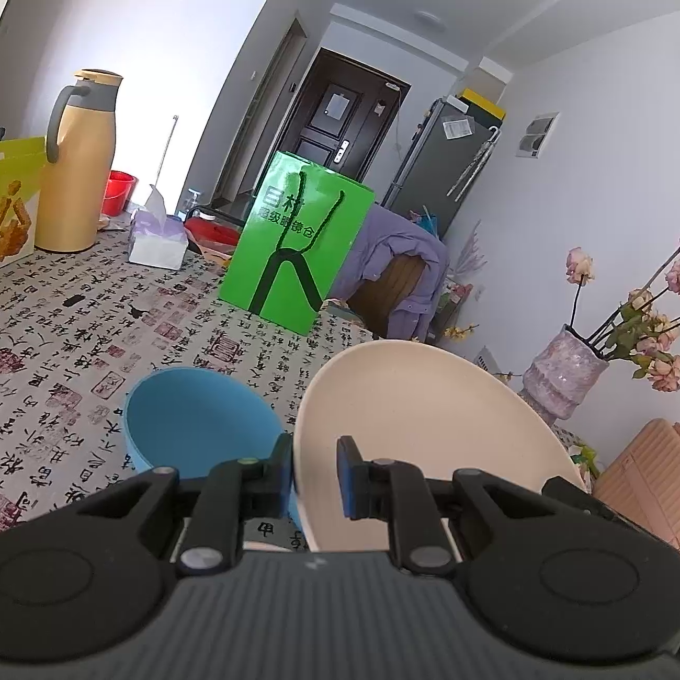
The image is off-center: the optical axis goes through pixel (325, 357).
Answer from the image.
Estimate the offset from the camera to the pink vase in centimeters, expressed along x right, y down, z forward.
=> 47.8, 4.6, 64.6
